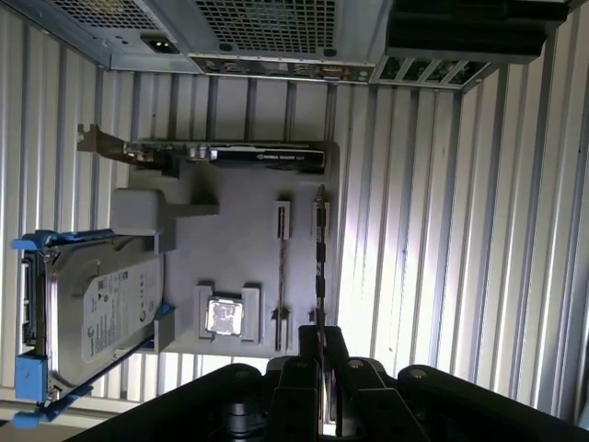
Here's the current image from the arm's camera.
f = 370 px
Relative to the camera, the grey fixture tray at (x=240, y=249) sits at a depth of 35.7 centimeters.
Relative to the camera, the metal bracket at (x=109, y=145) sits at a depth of 25.8 centimeters.
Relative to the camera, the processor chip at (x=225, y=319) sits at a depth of 35.1 centimeters.
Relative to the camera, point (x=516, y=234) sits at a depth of 34.7 centimeters.
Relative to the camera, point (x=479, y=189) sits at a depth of 34.5 centimeters.
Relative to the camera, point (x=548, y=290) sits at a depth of 34.9 centimeters.
